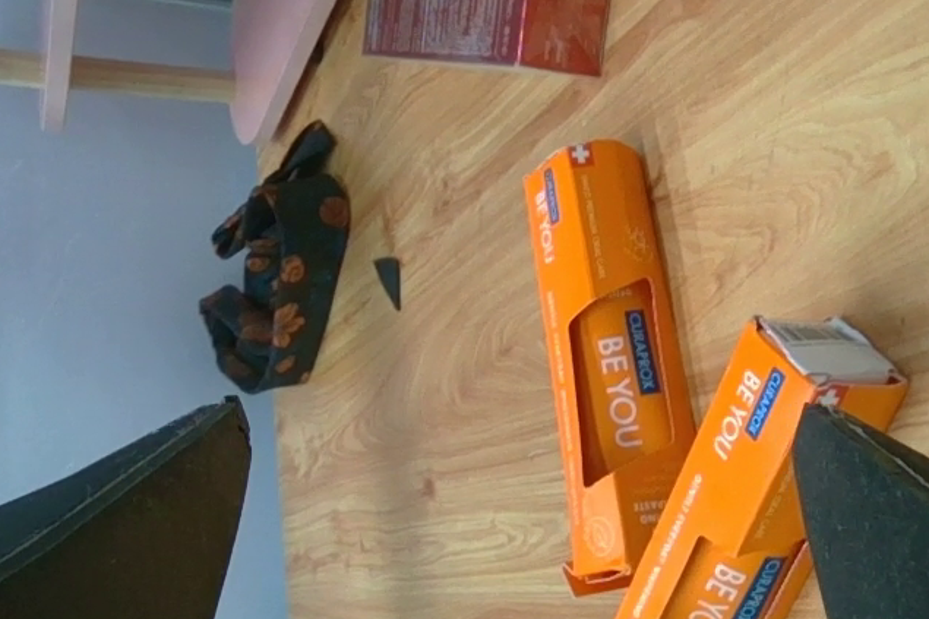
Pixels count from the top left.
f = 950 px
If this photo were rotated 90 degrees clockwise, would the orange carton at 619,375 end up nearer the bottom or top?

Bottom

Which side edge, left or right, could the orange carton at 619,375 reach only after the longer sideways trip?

Left

